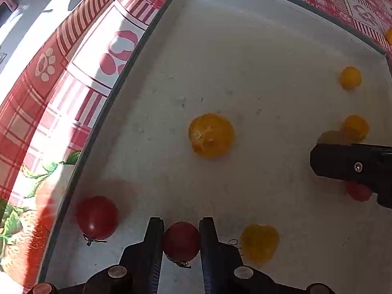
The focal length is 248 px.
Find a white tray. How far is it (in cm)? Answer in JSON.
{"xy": [260, 8], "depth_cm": 18.7}
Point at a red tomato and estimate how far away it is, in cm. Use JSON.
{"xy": [180, 242], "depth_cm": 10.8}
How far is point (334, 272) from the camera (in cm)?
12.7
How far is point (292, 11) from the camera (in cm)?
17.7
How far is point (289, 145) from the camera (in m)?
0.15
